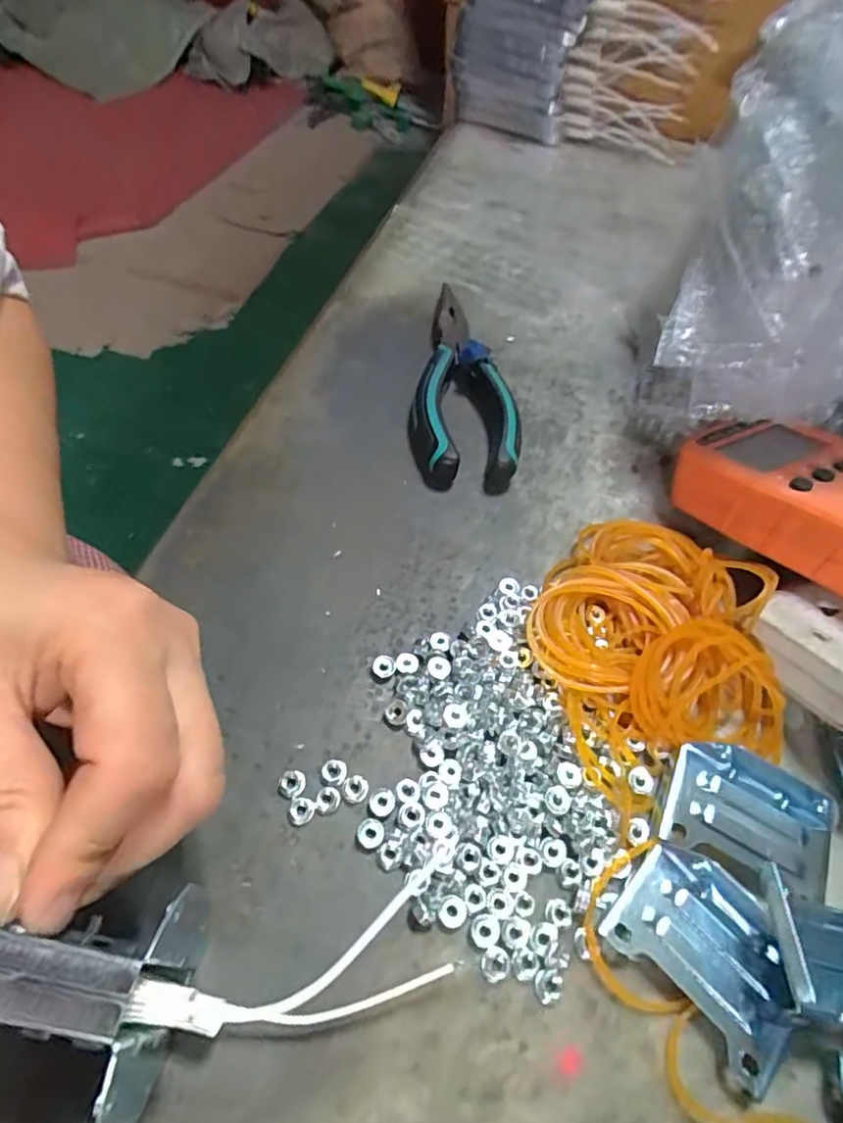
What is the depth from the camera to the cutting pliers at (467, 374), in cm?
33.0
